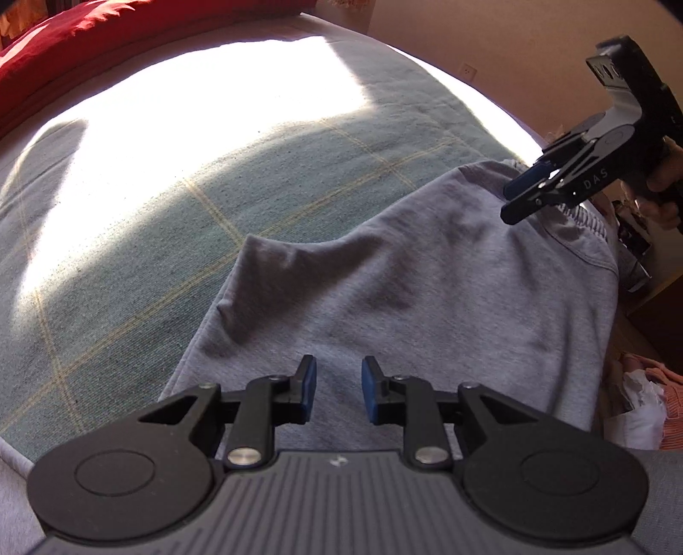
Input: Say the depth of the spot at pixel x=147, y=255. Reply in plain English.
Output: 0.196 m from the camera.
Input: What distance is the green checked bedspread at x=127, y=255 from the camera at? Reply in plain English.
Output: I'd estimate 0.193 m.
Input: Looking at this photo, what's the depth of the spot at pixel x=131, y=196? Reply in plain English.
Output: The spot at pixel x=131, y=196 sits about 0.222 m away.
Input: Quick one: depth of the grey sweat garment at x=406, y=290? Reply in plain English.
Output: It's 0.205 m away.
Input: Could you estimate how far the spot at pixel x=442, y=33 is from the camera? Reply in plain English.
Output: The camera is 1.137 m from the spot at pixel x=442, y=33.
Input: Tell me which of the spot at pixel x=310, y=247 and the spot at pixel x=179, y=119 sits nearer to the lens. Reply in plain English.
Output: Looks like the spot at pixel x=310, y=247.
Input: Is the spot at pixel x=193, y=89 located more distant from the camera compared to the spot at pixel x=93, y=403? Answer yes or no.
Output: yes
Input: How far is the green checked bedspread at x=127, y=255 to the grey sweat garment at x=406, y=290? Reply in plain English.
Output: Looks like 0.198 m.
